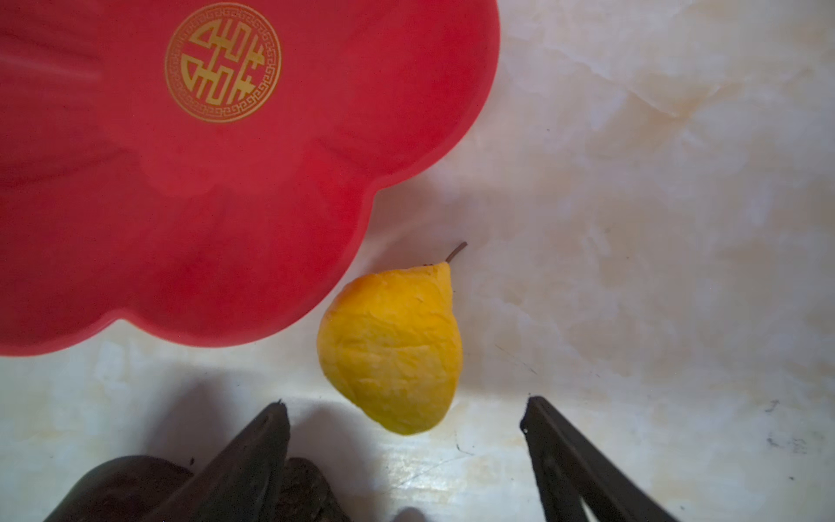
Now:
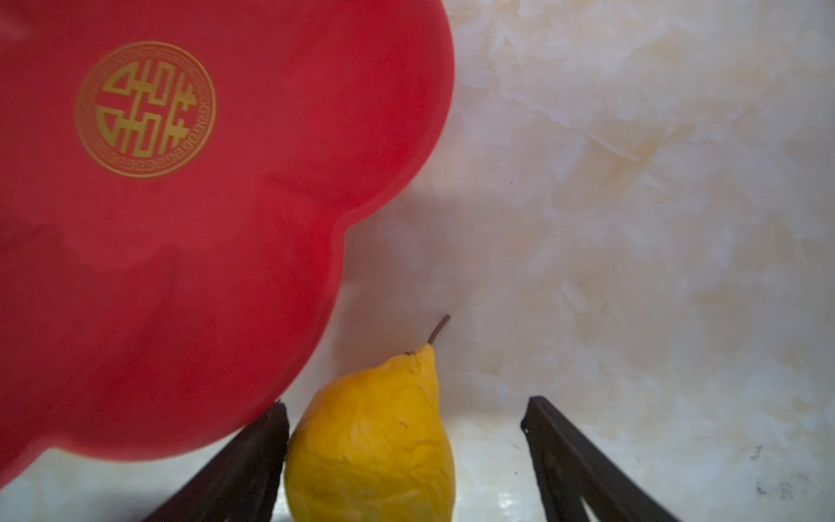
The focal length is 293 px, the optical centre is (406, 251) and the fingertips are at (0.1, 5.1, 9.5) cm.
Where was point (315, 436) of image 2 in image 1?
[345, 303]
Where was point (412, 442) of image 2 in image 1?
[425, 312]
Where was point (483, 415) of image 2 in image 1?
[503, 339]
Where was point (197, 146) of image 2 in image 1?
[259, 102]
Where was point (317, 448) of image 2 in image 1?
[346, 309]
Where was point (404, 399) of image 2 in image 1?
[421, 286]
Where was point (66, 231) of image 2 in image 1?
[143, 157]
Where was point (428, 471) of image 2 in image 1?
[438, 335]
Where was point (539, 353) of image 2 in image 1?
[561, 290]
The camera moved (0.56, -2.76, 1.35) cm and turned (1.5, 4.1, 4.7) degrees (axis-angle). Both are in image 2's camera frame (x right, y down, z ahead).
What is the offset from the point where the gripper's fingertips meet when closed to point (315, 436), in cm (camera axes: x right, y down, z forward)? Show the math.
In image 1: (345, 303)
Lens distortion: small
With the camera's turn undone = (345, 303) rotated by (-1.5, -4.1, -4.7) degrees = (327, 318)
Shift in y = 318 − 436 = -118 px
Pixels from centre = 318 − 251 = 67 px
Depth = (focal length × move down − pixels from centre × move ahead) / shift = (293 × (-2.76) − 67 × 1.35) / (-118) = (-808.68 − 90.45) / (-118) = -899.13 / (-118) = 7.6 cm
Right of the camera ≈ -2.4 cm
Down from the camera ≈ 4.5 cm
Offset = (right, down, depth) − fingertips = (-2.4, 4.5, 7.6) − (0.1, 5.1, 9.5) = (-2.5, -0.6, -1.9) cm
If I closed now, would that point be between the fingertips? maybe
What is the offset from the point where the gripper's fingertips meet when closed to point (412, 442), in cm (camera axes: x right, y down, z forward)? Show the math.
In image 1: (425, 312)
Lens distortion: small
With the camera's turn undone = (425, 312) rotated by (-1.5, -4.1, -4.7) degrees = (409, 319)
Shift in y = 319 − 442 = -123 px
Pixels from centre = 319 − 251 = 68 px
Depth = (focal length × move down − pixels from centre × move ahead) / shift = (293 × (-2.76) − 68 × 1.35) / (-123) = (-808.68 − 91.8) / (-123) = -900.48 / (-123) = 7.3 cm
Right of the camera ≈ 0.1 cm
Down from the camera ≈ 4.5 cm
Offset = (right, down, depth) − fingertips = (0.1, 4.5, 7.3) − (0.1, 5.1, 9.5) = (0.0, -0.6, -2.2) cm
If I closed now, would that point be between the fingertips? maybe
